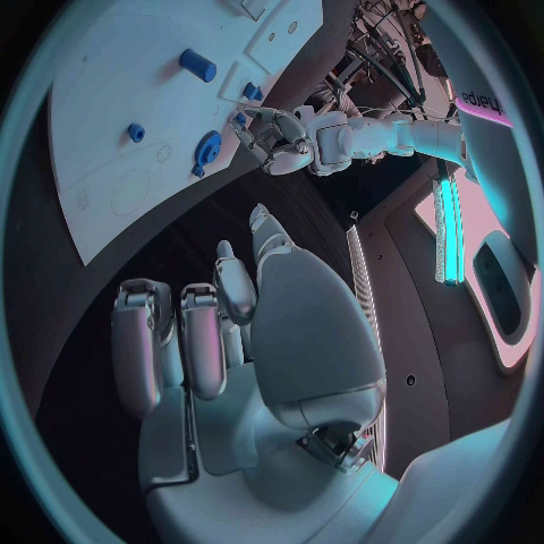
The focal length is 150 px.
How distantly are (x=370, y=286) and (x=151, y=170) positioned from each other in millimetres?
2405

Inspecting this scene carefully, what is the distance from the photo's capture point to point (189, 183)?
27.9cm

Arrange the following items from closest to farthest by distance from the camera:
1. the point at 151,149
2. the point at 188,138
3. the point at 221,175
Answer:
the point at 151,149, the point at 188,138, the point at 221,175

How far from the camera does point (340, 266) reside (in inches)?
75.34

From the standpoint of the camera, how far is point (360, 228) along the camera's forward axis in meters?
2.57

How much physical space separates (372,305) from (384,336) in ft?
1.32

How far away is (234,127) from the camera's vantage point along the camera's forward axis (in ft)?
0.79

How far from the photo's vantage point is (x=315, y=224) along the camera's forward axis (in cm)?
175.3

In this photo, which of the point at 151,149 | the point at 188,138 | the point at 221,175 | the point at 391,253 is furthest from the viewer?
the point at 391,253

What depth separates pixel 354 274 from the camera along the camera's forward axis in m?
2.25

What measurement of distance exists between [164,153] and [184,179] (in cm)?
9.3

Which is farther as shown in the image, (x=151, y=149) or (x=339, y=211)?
(x=339, y=211)

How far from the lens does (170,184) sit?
22.3 cm

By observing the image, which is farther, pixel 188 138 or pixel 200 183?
pixel 200 183

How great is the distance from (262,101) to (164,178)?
248 millimetres

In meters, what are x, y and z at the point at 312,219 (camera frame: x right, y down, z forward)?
(0.529, -0.499, 1.741)

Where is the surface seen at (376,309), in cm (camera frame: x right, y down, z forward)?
(140.2, 39.8, 165.2)

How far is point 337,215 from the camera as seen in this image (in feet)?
8.93

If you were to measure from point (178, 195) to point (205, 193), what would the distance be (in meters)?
0.14

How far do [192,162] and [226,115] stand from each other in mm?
95

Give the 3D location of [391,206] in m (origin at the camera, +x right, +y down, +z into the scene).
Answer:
(2.212, -0.927, 2.111)

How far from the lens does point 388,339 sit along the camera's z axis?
4.458 feet

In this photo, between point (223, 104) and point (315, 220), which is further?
point (315, 220)
